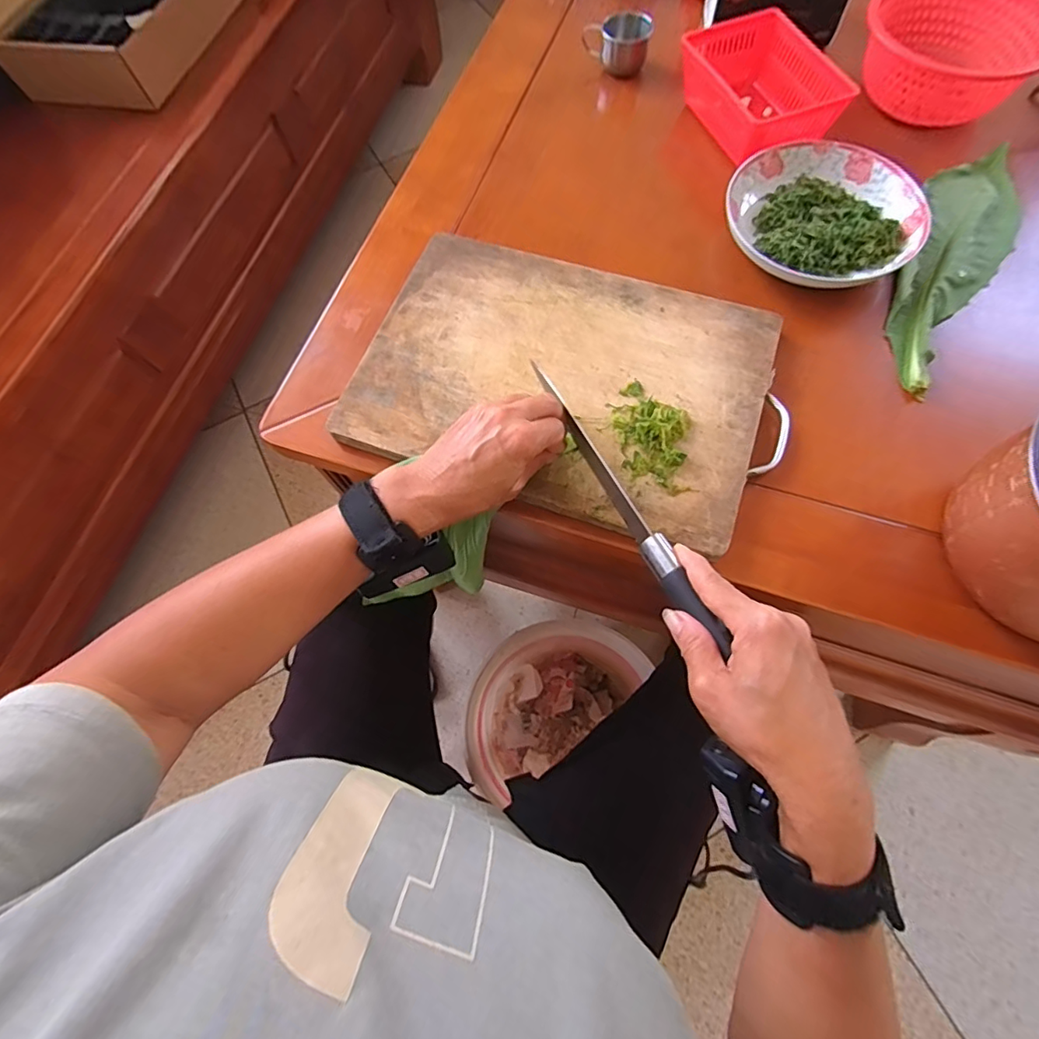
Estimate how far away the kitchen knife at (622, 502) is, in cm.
36.3
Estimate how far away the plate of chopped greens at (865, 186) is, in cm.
49.4
